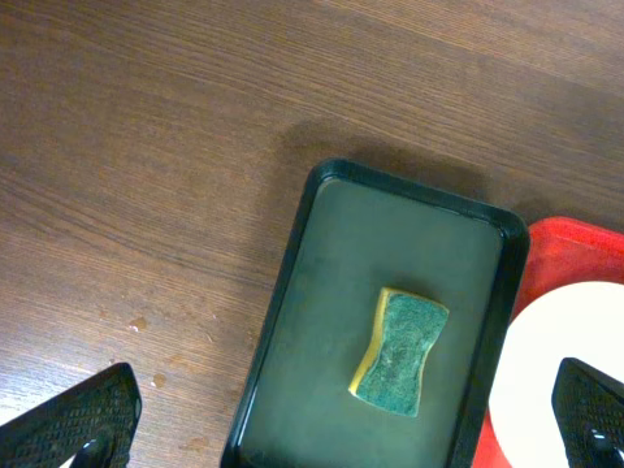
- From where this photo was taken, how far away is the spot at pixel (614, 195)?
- 370 millimeters
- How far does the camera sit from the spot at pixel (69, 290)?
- 375 millimeters
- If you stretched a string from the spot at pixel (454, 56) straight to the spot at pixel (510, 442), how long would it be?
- 351 millimeters
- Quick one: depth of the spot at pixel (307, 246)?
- 369 millimeters
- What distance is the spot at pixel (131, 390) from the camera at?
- 97 millimeters
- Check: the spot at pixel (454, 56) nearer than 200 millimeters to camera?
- No
